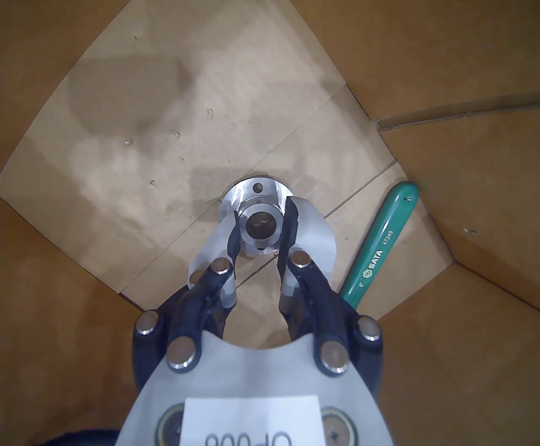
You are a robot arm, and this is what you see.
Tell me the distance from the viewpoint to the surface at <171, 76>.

Somewhere near 4.5 inches.

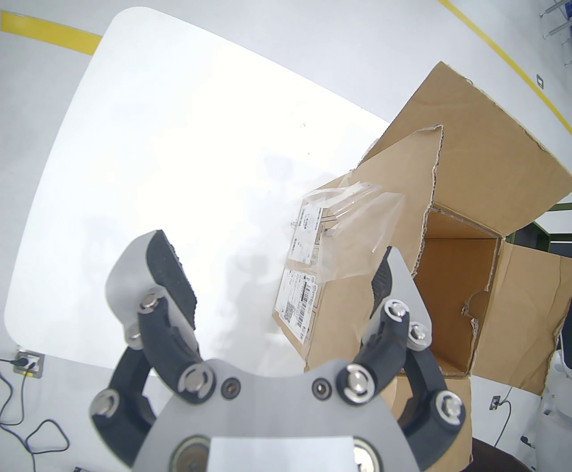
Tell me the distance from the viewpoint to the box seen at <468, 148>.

Somewhere near 8.6 inches.

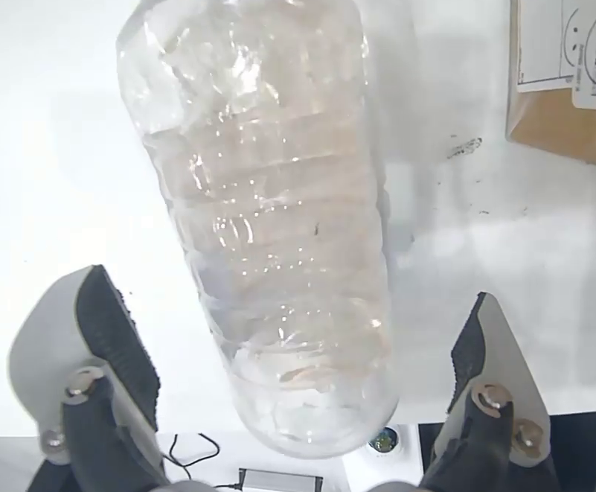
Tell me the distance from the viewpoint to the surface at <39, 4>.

Somewhere near 5.0 inches.

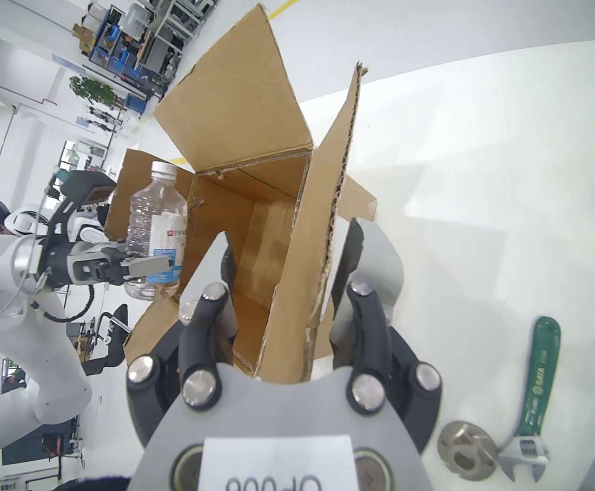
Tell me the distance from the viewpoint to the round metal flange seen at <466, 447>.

Somewhere near 7.8 inches.

